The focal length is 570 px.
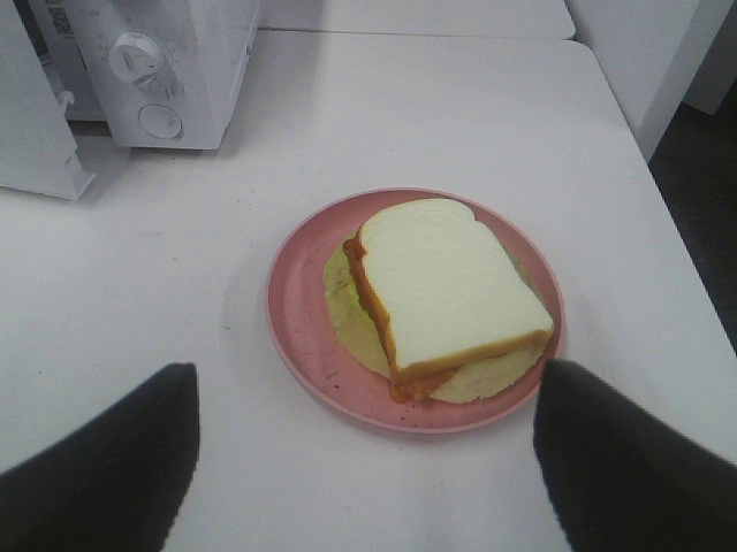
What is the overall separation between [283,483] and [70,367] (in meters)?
0.17

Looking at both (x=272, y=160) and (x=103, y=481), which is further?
(x=272, y=160)

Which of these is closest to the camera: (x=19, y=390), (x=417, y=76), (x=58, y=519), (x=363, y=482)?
(x=58, y=519)

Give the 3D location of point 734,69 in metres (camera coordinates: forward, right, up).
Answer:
(1.773, 1.117, 0.564)

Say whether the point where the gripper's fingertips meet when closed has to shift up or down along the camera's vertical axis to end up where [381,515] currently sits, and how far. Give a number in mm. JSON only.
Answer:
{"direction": "down", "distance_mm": 120}

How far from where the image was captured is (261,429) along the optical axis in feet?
1.20

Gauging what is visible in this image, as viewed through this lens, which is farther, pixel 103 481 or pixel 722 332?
pixel 722 332

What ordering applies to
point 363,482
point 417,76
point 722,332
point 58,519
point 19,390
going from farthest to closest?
point 417,76, point 722,332, point 19,390, point 363,482, point 58,519

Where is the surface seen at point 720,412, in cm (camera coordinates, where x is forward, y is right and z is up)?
(38.5, 23.3, -10.5)

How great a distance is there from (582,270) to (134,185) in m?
0.39

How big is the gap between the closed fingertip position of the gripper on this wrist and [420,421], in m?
0.26

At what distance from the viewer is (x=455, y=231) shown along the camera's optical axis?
1.350 feet

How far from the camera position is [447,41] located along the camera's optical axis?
681 millimetres

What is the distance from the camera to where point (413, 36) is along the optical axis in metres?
0.69

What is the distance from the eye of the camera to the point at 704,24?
49.4cm

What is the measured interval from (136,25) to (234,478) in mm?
325

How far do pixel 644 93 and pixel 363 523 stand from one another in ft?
1.56

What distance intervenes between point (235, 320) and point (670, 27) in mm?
459

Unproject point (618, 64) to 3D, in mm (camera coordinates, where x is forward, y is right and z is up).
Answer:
(618, 267, 202)

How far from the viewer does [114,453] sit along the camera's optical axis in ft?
0.27

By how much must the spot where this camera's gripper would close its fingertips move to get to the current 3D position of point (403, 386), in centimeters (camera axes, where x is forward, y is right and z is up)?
(24.1, 2.2, -5.2)

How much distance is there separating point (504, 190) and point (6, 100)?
0.40 meters

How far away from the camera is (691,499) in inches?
2.76

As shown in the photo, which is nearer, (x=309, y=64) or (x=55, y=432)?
(x=55, y=432)

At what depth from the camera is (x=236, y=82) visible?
566 mm

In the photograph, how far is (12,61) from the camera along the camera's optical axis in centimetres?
39.8

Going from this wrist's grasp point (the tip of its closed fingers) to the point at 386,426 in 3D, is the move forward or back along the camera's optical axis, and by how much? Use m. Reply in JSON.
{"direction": "forward", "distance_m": 0.227}
